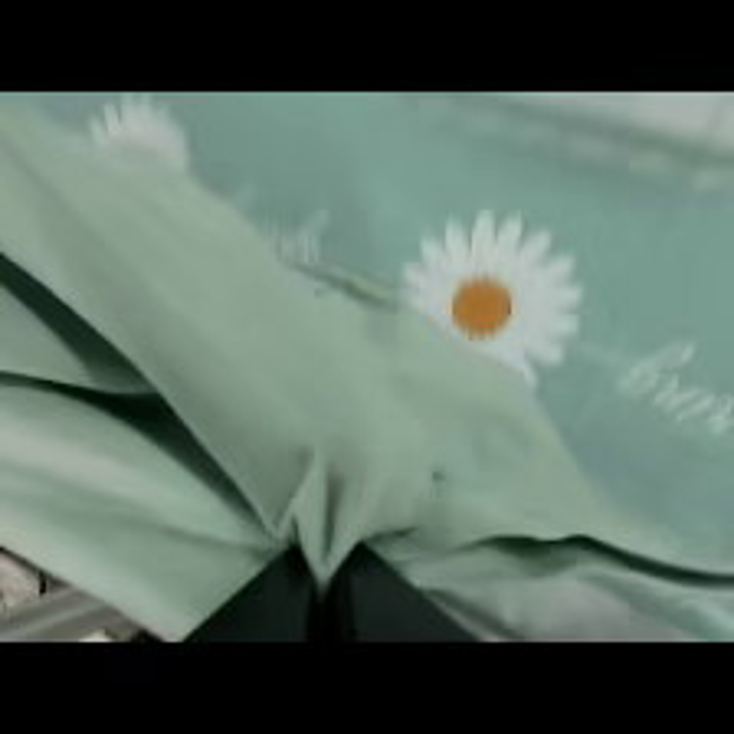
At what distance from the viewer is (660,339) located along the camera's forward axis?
425 mm

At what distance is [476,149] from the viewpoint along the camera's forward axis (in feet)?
1.529

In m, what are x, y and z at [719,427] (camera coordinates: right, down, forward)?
(0.219, 0.011, 0.412)

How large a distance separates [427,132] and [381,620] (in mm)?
403

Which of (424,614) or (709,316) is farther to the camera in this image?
(709,316)

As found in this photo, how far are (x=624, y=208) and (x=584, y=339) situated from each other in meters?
0.078

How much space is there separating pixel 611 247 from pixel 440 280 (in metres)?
0.101

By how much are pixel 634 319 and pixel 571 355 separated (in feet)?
0.128

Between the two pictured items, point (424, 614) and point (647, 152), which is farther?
point (647, 152)

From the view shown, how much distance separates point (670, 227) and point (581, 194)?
53 millimetres

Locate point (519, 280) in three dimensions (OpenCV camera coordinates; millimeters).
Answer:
(122, -78, 456)

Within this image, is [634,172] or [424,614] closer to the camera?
[424,614]

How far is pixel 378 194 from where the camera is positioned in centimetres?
48.6

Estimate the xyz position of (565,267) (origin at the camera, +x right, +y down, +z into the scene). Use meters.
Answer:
(0.147, -0.084, 0.448)

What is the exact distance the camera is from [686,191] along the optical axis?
422 millimetres

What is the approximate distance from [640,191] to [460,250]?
106 mm

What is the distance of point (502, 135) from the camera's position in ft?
1.506

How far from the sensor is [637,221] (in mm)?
432

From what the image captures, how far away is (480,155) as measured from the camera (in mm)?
466

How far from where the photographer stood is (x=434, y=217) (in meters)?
0.477

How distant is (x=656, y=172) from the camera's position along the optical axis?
42.9 centimetres
